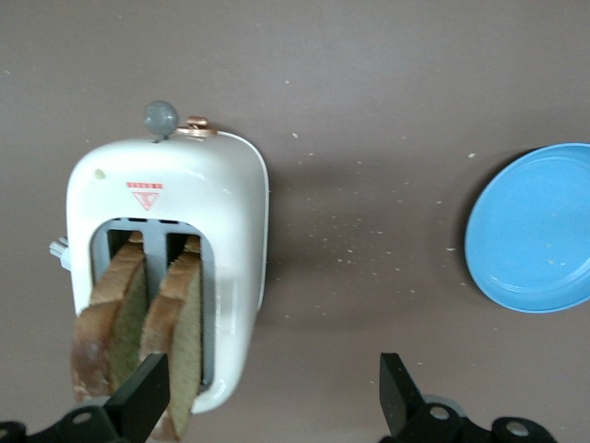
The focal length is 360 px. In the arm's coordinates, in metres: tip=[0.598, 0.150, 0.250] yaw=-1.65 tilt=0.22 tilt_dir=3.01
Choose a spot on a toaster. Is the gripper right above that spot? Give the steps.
Toaster: pixel (184, 213)
Where the gripper would land: (291, 210)
Offset right in the image ≈ -0.067 m
Offset up in the image ≈ 0.044 m
Image right, in the arm's axes = (cos(yaw), sin(yaw)) = (cos(-1.65), sin(-1.65)) = (-0.079, -0.997)
Image up, in the arm's axes = (-sin(yaw), cos(yaw)) = (0.997, -0.079)
Move = offset right × image right + offset up × image up = -0.067 × (-0.079, -0.997) + 0.044 × (0.997, -0.079) = (0.049, 0.063) m
Goal = tip + move = (0.598, 0.150) + (0.049, 0.063) = (0.647, 0.213) m
Length of the move = √(0.049² + 0.063²) = 0.080 m
Lined up (within 0.02 m)? 0.080 ≥ 0.02, so no
